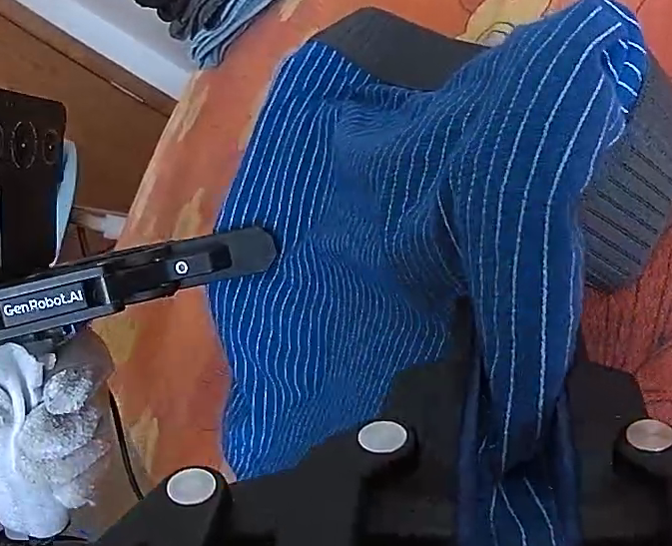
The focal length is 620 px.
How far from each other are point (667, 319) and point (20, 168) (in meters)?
0.263

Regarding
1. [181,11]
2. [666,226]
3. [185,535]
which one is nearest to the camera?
[185,535]

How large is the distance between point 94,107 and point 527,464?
1.893 metres

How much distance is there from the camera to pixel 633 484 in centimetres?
7.2

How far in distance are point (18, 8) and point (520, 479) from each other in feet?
6.581

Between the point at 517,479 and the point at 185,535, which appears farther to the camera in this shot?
the point at 517,479

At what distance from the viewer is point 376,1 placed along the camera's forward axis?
0.342 meters

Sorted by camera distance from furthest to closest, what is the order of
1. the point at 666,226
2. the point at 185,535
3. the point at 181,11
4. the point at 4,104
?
the point at 181,11
the point at 4,104
the point at 666,226
the point at 185,535

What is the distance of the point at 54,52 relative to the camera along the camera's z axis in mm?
1683

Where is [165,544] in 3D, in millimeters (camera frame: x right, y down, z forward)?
(-23, 34, 69)

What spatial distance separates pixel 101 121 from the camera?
175.7 cm

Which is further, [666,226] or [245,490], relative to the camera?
[666,226]

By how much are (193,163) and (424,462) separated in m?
0.495

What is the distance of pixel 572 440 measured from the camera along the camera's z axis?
3.15 inches

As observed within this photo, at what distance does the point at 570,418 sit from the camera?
0.277ft

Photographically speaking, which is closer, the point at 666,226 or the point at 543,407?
the point at 543,407

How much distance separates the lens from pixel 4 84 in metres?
1.564

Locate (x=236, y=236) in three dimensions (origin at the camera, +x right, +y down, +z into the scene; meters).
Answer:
(-0.039, -0.013, 0.238)

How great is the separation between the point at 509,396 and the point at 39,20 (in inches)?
78.25

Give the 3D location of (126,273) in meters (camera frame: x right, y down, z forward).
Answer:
(-0.078, 0.003, 0.221)

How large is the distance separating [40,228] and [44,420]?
8.8cm

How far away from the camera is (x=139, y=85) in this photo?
1854mm

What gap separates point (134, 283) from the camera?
0.221 m
